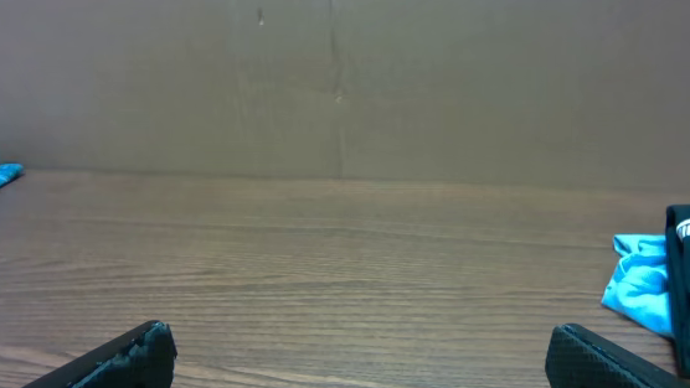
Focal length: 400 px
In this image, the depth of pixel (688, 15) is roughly 47.1 cm.
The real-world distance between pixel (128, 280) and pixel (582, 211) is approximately 55.4 cm.
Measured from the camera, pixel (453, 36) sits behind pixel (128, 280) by 10.2 cm.
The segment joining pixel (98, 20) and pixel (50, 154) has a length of 27.0 cm.
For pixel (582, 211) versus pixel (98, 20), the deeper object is pixel (98, 20).
